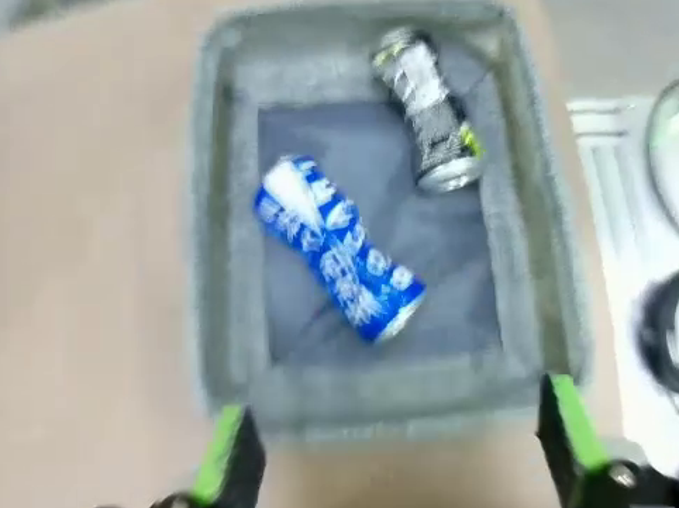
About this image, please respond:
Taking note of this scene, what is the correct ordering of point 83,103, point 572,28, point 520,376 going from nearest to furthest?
point 520,376, point 83,103, point 572,28

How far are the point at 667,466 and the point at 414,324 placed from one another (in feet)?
1.165

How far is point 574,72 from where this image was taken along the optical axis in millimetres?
1364

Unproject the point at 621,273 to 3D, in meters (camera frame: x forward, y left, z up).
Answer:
(0.489, -0.301, -0.020)

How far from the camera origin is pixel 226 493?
105 mm

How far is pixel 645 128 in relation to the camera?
51.5cm

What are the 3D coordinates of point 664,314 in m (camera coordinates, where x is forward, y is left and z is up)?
(0.452, -0.335, -0.061)

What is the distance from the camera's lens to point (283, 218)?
0.328 metres

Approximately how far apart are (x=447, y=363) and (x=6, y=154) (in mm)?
424

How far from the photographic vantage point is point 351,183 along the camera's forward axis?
374mm

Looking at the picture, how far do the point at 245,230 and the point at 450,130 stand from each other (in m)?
0.160

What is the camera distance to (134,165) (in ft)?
1.278

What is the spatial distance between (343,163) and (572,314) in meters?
0.197

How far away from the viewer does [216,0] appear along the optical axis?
1.412 feet

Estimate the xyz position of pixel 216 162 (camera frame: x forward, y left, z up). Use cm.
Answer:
(33.2, 8.3, 6.1)

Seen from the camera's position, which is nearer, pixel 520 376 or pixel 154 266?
pixel 520 376

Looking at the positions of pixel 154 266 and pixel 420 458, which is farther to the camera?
pixel 154 266

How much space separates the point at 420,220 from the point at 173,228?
0.606 feet

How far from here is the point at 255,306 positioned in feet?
1.150

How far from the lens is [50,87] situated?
414 mm

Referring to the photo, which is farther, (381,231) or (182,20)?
(182,20)

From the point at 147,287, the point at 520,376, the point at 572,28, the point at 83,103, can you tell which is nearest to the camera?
the point at 520,376

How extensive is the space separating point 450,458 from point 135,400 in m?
0.229
